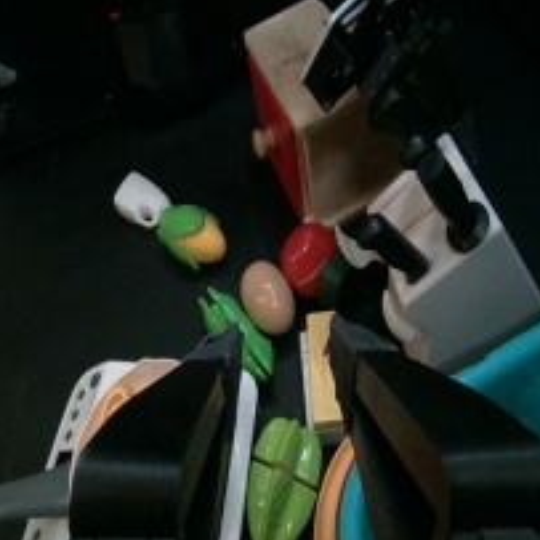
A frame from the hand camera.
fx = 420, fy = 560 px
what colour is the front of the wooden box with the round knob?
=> it's red.
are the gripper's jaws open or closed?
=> they're open, with a gap between them.
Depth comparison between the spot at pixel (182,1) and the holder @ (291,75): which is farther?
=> The spot at pixel (182,1)
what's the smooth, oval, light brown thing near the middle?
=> it looks like a toy egg.
